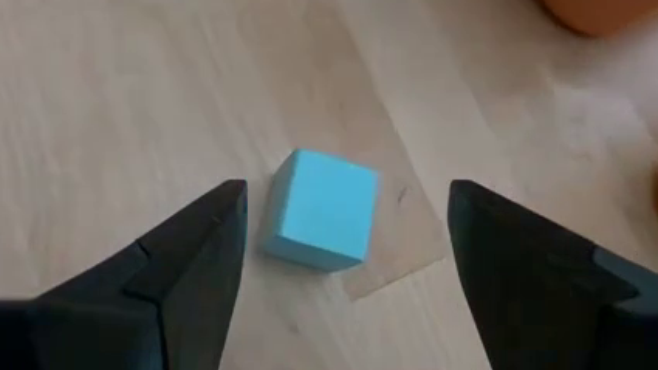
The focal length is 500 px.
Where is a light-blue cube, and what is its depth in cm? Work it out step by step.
Position in the image: (322, 209)
Endpoints: (307, 266), (335, 155)
Size in pixels = sqrt((335 - 307)**2 + (266 - 155)**2) = 114 px
Real size ~ 3.8 cm
Depth = focal length * real size / size in pixels = 500 * 3.8 / 114 = 16.7 cm
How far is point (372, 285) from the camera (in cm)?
18.1
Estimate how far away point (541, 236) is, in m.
0.077
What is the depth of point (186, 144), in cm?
18.2
